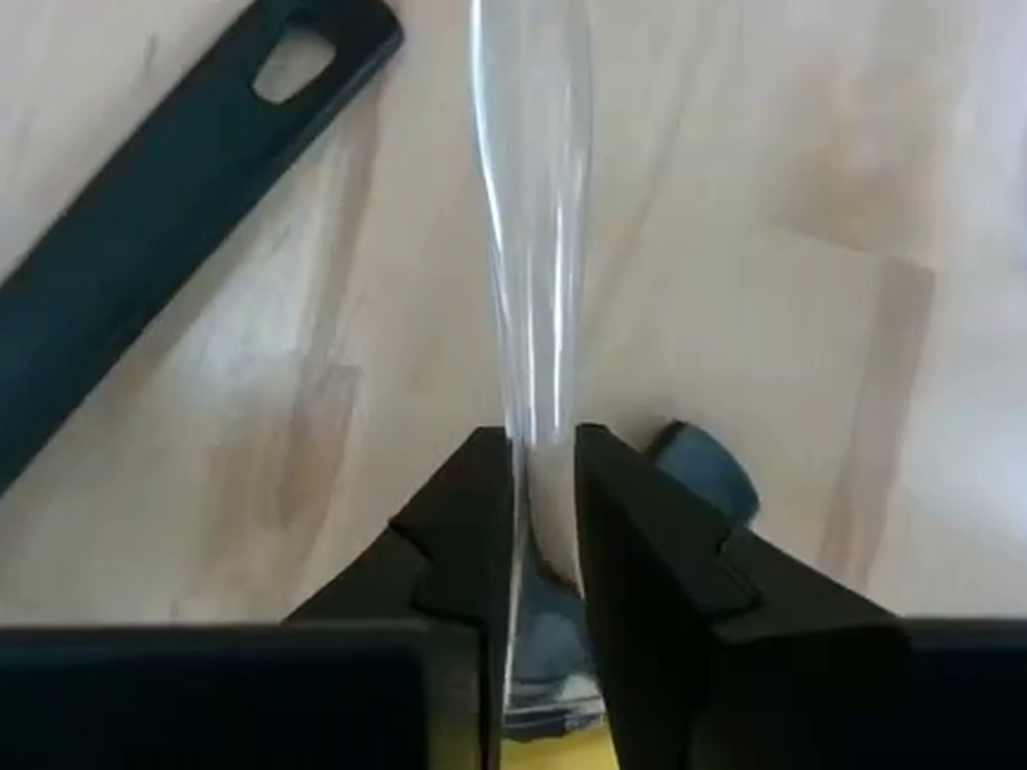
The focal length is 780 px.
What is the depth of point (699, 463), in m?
0.144
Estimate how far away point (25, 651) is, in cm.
3.5
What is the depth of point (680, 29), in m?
0.150
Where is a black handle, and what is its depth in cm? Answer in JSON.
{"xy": [218, 141], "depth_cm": 13.1}
